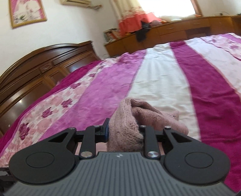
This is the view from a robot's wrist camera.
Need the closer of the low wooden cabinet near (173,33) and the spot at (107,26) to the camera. The low wooden cabinet near (173,33).
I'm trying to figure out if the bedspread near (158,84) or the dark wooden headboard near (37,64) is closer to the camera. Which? The bedspread.
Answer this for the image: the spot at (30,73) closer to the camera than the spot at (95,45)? Yes.
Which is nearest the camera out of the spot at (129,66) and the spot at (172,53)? The spot at (172,53).
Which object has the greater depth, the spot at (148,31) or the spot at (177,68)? The spot at (148,31).
